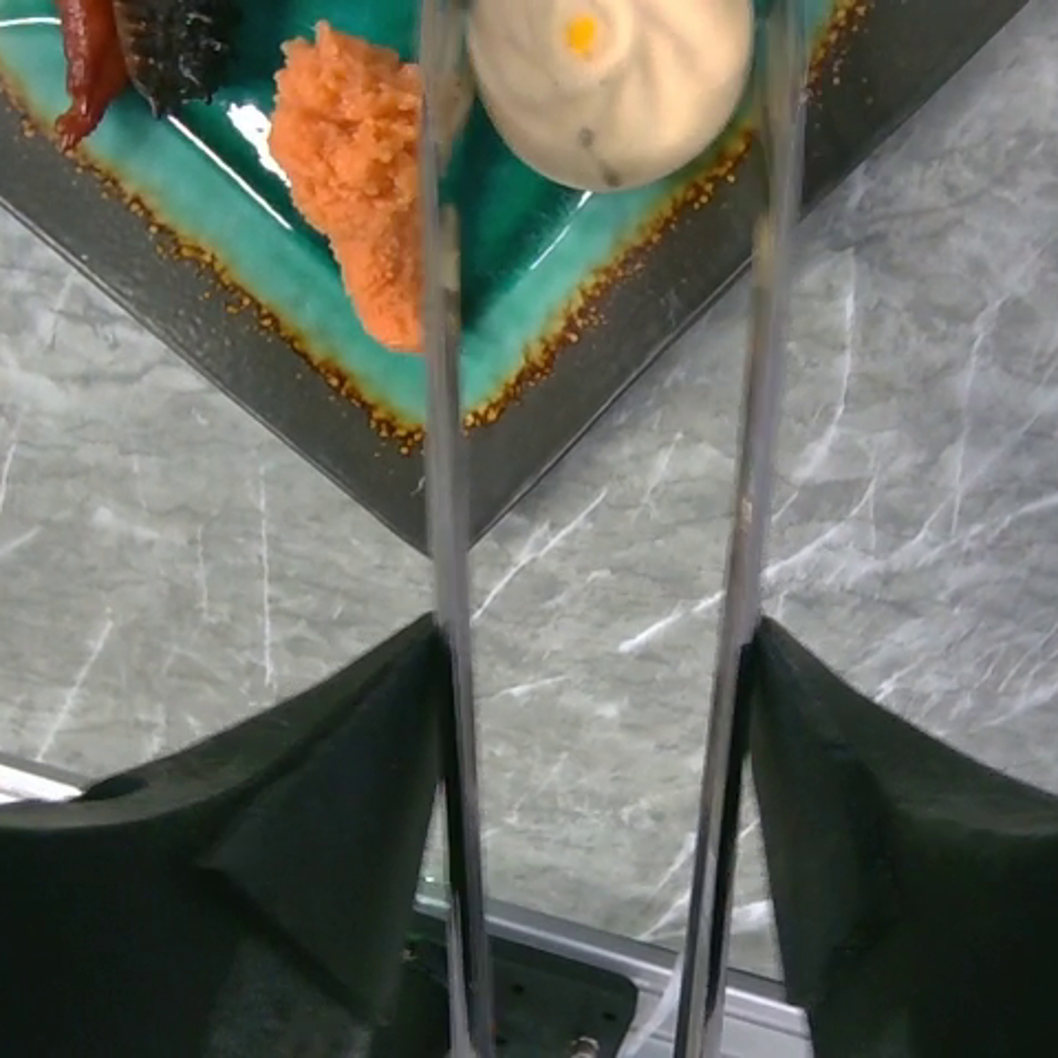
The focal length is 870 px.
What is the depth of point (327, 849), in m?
0.089
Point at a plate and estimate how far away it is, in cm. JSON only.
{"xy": [173, 210], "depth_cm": 21.9}
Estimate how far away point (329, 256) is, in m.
0.224
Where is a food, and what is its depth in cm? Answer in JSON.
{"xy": [342, 137], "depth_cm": 18.0}
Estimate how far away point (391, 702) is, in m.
0.111
